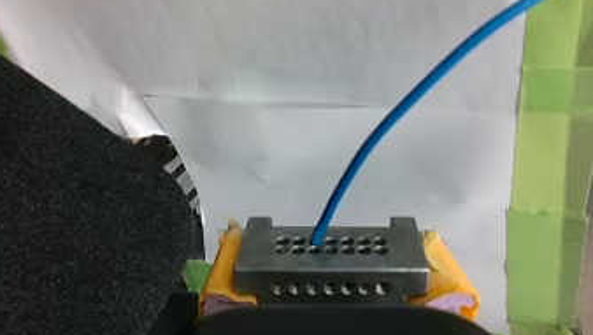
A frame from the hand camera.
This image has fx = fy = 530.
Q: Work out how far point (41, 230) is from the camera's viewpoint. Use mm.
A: I'd say 382 millimeters.
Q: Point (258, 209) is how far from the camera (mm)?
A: Roughly 429 millimeters.
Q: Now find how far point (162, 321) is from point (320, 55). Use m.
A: It's about 0.360 meters.
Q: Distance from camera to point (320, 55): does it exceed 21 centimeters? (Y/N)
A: Y
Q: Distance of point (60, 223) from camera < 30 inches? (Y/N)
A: Y
